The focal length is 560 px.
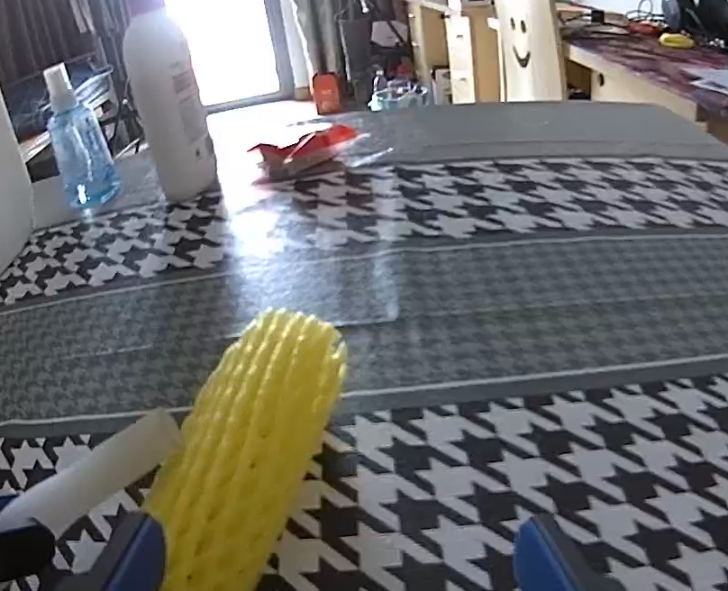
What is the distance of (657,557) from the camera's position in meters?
0.131

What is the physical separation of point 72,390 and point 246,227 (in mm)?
152

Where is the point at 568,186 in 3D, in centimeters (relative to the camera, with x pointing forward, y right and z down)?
(34.3, 13.4, -7.5)

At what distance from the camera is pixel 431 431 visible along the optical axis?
183 mm

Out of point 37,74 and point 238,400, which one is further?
point 37,74

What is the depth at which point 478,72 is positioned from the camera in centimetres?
167.6

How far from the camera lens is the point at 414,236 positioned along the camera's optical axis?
0.983 feet

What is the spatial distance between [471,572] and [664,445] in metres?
0.083

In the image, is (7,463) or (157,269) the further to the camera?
(157,269)

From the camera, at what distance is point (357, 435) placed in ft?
0.608

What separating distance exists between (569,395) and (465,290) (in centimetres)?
7.8

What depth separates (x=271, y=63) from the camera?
142.57 inches

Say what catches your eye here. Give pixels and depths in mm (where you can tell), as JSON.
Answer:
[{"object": "small clear blue spray bottle", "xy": [76, 140]}, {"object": "red-and-clear plastic packet", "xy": [302, 149]}, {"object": "tall white pump bottle", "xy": [172, 102], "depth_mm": 354}]

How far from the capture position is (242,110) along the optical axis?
3666mm

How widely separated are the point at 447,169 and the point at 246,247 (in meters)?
0.154

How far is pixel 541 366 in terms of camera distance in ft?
0.671

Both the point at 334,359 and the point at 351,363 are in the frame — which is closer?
the point at 334,359

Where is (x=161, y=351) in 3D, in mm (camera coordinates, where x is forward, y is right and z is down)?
(239, -92, 24)
